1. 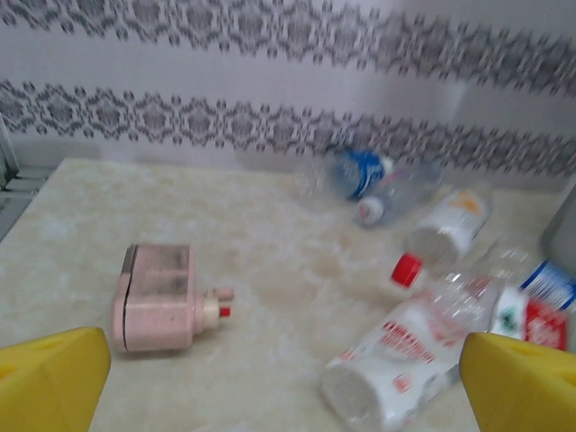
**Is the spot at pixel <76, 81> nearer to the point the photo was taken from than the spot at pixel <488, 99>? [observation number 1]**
Yep.

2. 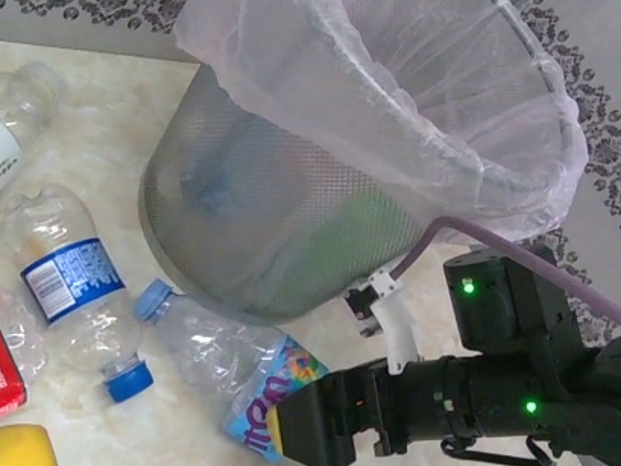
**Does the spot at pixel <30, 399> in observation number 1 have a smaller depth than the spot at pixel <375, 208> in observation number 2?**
Yep.

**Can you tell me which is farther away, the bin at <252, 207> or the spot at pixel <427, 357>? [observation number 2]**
The spot at pixel <427, 357>.

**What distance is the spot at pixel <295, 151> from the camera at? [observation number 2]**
0.368 m.

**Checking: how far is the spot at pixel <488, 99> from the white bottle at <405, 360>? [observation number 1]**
0.428 m.

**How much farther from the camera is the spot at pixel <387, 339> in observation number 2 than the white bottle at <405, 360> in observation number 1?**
0.163 m.

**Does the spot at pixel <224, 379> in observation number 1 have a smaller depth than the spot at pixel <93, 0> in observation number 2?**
Yep.

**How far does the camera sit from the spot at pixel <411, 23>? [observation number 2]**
0.523 m.

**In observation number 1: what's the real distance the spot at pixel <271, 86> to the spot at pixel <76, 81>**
0.247 m.

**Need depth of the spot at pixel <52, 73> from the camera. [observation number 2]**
0.484 m.

